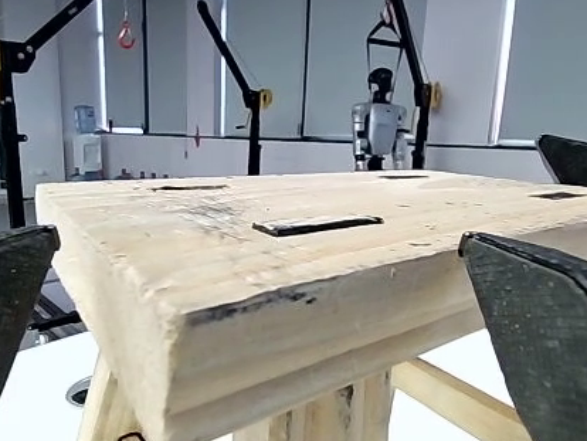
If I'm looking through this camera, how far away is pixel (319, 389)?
~8.2 centimeters

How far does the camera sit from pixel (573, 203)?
~16.2 centimeters

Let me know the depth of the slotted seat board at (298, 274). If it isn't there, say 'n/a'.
~7.7 centimeters

